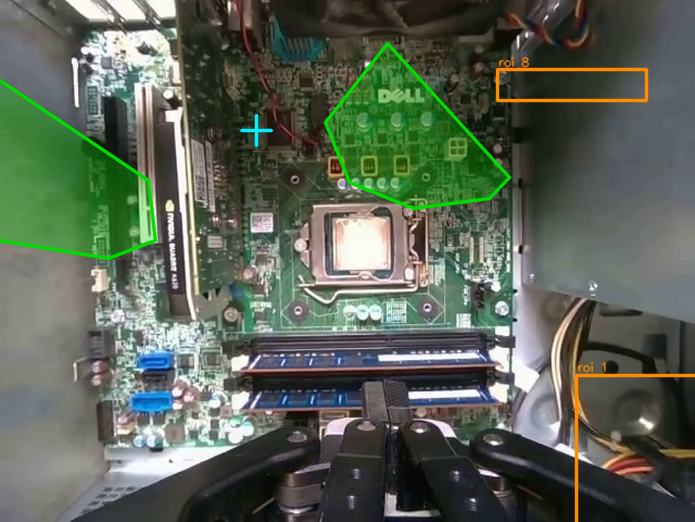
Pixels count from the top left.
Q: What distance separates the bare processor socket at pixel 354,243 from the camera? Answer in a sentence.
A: The distance from the camera to the bare processor socket at pixel 354,243 is 24.4 cm.
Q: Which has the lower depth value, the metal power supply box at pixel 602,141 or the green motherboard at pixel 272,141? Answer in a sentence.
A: Between the metal power supply box at pixel 602,141 and the green motherboard at pixel 272,141, the one more in the foreground is the metal power supply box.
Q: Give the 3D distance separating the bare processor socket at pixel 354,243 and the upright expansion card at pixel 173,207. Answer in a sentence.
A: The actual distance between the bare processor socket at pixel 354,243 and the upright expansion card at pixel 173,207 is close to 10.2 cm.
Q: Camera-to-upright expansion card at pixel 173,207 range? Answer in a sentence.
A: The upright expansion card at pixel 173,207 is at a depth of 17.8 cm.
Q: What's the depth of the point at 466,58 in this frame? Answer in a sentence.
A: The z-distance from the camera to the point at 466,58 is 24.2 cm.
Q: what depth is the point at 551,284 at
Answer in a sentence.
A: The point at 551,284 sits 22.2 cm from the camera.
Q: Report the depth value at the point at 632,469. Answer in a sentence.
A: In camera coordinates, the point at 632,469 has a depth of 21.5 cm.
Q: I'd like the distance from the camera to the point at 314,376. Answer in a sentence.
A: Measured from the camera, the point at 314,376 is 23.3 cm away.
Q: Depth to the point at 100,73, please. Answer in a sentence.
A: The camera depth at the point at 100,73 is 24.4 cm.
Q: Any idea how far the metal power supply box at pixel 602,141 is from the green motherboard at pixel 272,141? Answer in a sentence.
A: Measured point to point, the metal power supply box at pixel 602,141 and the green motherboard at pixel 272,141 are 16.5 cm apart.
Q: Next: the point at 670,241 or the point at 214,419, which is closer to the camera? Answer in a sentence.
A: In the comparison between the point at 670,241 and the point at 214,419, the closer to the camera is the point at 670,241.
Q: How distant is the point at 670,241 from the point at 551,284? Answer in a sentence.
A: distance from the point at 551,284 to the point at 670,241 is roughly 8.7 cm
